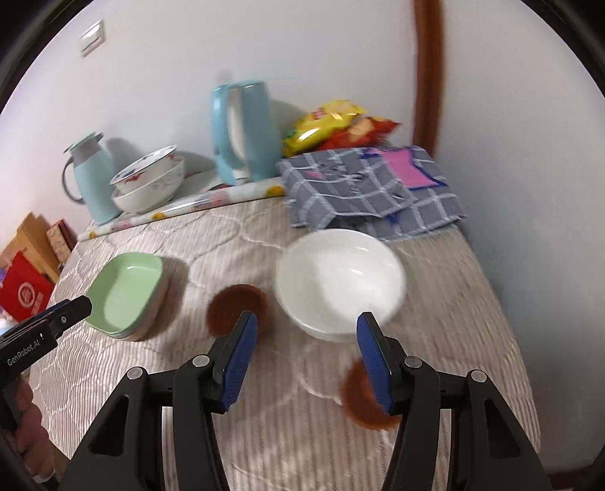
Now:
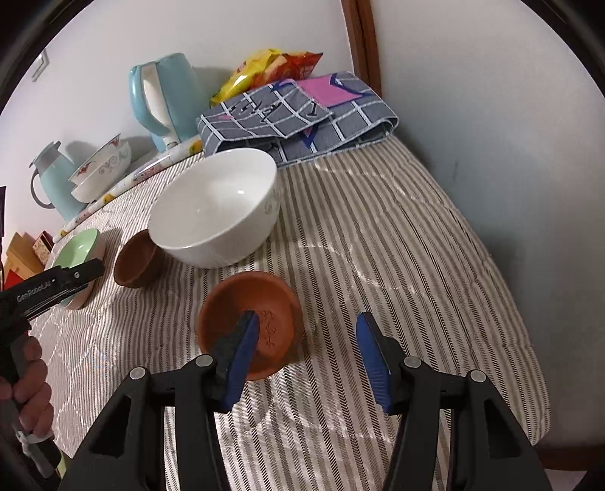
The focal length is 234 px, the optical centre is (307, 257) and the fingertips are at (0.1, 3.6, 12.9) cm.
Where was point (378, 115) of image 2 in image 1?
[452, 210]
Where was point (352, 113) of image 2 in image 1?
[431, 202]
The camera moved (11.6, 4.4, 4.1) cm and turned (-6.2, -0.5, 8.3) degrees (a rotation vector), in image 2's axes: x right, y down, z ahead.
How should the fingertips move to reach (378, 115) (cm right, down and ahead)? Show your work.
In image 1: (452, 210)
Lens distortion: too large to triangulate
Depth ≈ 23.8 cm
Right of the camera ≈ 8.7 cm
Down from the camera ≈ -17.4 cm
Offset = (right, down, depth) − fingertips = (8.7, -17.4, 23.8) − (0.1, 3.6, 12.9) = (8.6, -21.0, 10.9) cm
If I closed now, would that point be between the fingertips? no
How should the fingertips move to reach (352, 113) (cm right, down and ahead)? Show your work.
In image 1: (431, 202)
Lens distortion: too large to triangulate
Depth ≈ 25.9 cm
Right of the camera ≈ 5.9 cm
Down from the camera ≈ -18.8 cm
Offset = (right, down, depth) − fingertips = (5.9, -18.8, 25.9) − (0.1, 3.6, 12.9) = (5.8, -22.4, 13.0) cm
If I closed now, would that point be between the fingertips? no
